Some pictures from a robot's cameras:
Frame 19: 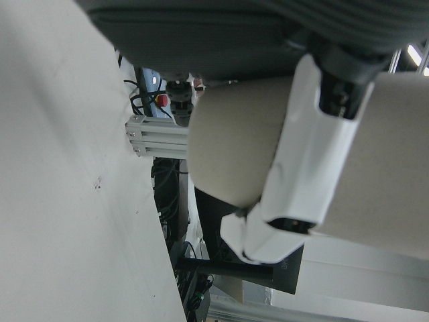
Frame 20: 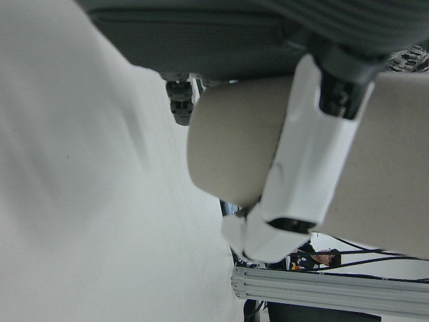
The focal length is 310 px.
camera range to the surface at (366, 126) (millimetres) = 88
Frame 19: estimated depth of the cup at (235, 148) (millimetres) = 102
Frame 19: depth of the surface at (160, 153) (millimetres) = 528
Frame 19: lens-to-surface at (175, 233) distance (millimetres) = 853
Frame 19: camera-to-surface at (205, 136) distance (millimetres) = 107
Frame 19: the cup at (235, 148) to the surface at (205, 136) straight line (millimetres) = 12
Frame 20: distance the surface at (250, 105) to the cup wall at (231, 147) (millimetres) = 15
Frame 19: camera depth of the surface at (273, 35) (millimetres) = 74
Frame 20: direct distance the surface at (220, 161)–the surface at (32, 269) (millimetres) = 159
